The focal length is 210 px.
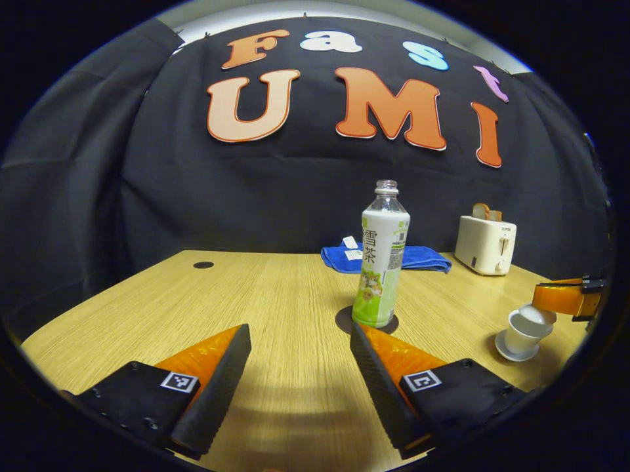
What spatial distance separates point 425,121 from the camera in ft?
1.85

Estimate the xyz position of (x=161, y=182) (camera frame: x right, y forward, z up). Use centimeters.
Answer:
(-59.9, 64.3, 24.6)

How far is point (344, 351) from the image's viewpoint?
23.7 centimetres

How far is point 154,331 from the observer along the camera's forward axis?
8.65 inches

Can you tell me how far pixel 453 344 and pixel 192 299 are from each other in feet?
1.54

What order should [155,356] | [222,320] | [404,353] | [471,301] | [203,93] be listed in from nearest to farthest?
1. [404,353]
2. [155,356]
3. [222,320]
4. [471,301]
5. [203,93]

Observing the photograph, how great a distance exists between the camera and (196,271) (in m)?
0.50

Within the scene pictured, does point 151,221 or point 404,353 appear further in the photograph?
point 151,221

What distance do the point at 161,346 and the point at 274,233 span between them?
1.878 ft

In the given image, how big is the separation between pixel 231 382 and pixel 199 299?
0.32 metres

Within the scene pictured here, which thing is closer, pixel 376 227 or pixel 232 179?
pixel 376 227

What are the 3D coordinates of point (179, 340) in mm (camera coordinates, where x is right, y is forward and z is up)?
(-189, 216, -170)

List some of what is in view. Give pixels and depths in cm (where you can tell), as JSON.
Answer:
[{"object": "saucer", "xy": [509, 354]}, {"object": "teacup", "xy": [525, 330]}, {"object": "bottle", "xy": [382, 257], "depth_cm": 27.2}]

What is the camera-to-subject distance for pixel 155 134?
0.58m

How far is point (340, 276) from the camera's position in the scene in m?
0.53

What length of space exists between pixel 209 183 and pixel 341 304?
0.64 metres

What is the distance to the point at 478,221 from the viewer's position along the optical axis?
1.706 feet

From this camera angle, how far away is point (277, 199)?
0.69 m
